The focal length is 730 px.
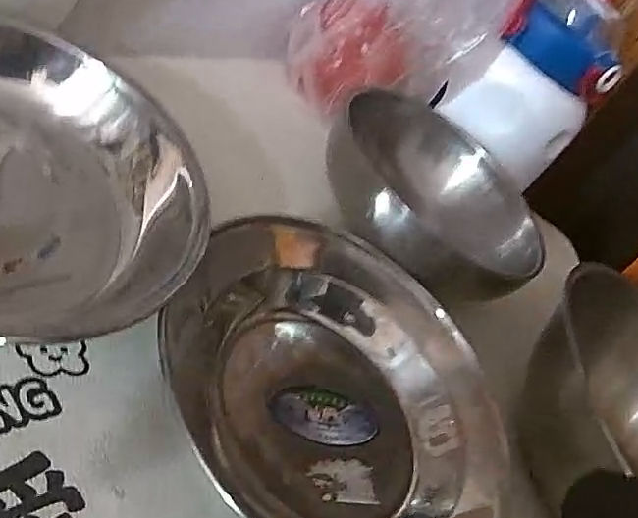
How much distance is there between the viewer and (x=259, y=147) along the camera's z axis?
379 mm

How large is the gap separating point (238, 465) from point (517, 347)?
212mm

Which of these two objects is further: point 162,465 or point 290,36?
point 290,36

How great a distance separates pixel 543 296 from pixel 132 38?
0.290 m

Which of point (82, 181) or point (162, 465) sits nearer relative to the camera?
point (162, 465)

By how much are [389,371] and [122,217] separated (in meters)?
0.133

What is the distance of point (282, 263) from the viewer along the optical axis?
29.9 centimetres

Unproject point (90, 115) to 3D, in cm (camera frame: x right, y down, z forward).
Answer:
(-8.9, -5.9, 28.1)

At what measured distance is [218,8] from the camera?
39.4 cm

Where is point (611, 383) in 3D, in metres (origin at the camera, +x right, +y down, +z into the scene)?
(0.172, 0.066, 0.398)

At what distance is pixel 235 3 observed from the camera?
15.75 inches

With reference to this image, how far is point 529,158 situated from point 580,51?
78 mm

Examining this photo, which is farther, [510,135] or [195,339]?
[510,135]

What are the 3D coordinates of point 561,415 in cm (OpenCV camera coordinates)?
(10.5, 6.2, 29.4)

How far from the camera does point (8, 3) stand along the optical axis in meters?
0.287

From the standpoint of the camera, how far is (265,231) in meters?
0.296

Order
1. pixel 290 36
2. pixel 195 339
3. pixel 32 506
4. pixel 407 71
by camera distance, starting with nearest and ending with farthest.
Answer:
1. pixel 32 506
2. pixel 195 339
3. pixel 407 71
4. pixel 290 36

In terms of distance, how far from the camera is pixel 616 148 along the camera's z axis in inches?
28.87

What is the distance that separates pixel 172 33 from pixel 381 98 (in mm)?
118

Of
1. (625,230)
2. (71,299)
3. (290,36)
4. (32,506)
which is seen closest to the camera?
(32,506)

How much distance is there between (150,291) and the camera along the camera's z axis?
225mm

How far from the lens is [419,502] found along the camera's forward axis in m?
0.278

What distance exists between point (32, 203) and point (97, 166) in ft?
0.104
